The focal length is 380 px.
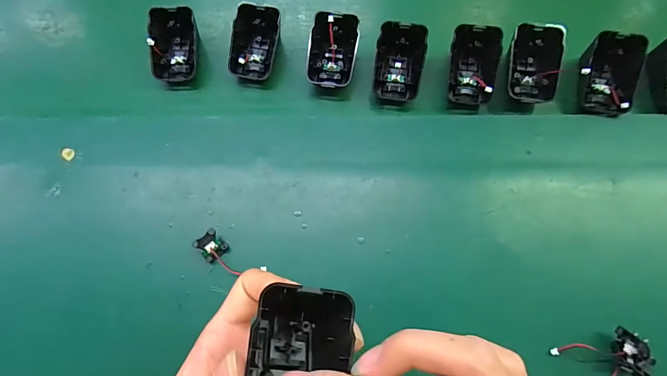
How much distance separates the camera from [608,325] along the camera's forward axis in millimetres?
299

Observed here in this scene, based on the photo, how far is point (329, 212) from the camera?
0.324 meters

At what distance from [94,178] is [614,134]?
0.469 m

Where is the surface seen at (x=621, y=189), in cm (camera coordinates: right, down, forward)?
(24.6, 0.1, 33.1)

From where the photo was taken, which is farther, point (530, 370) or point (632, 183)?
point (632, 183)

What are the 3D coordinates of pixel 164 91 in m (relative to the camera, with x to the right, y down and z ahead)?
(-0.169, -0.096, 0.374)

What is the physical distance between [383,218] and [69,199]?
0.904 ft

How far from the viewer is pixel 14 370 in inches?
11.41

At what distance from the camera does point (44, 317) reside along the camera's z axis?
303mm

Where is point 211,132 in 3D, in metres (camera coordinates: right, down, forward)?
(-0.115, -0.052, 0.353)

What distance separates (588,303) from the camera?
307 millimetres

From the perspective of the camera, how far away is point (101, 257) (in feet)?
1.037

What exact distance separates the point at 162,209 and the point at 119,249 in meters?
0.048

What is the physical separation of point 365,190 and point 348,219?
0.099 ft

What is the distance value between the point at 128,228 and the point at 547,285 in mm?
353

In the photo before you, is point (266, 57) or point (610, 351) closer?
point (610, 351)

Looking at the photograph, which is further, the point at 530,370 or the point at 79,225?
the point at 79,225

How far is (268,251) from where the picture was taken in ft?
1.036

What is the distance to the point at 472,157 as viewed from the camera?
1.146 ft

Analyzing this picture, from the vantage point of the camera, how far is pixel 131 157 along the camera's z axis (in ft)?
1.117

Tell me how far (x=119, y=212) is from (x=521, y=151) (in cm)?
36.0

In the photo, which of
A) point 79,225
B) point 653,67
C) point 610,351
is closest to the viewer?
point 610,351

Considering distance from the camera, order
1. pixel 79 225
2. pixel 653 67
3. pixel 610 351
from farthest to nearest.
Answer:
pixel 653 67
pixel 79 225
pixel 610 351
